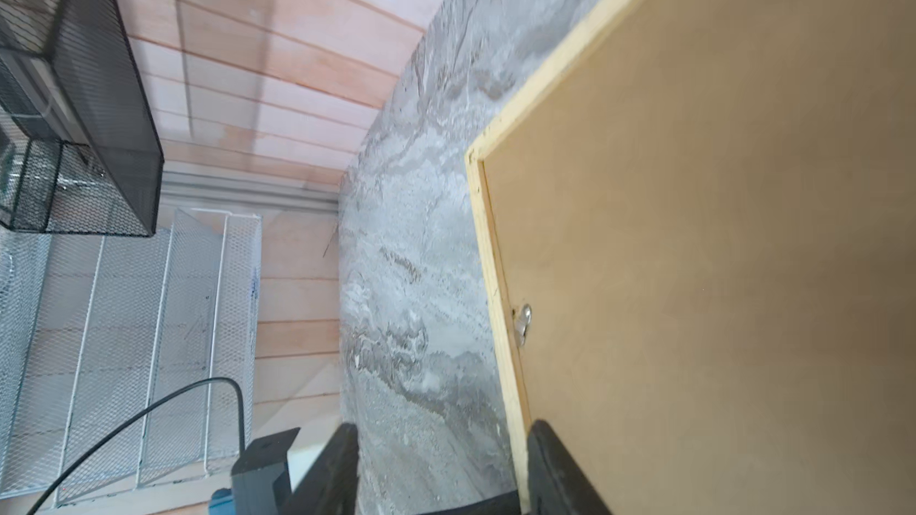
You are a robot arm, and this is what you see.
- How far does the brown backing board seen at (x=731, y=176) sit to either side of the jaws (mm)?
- I'd say 104 millimetres to the right.
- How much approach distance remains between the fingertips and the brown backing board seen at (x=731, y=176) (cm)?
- Roughly 6.2 centimetres ahead of the tips.
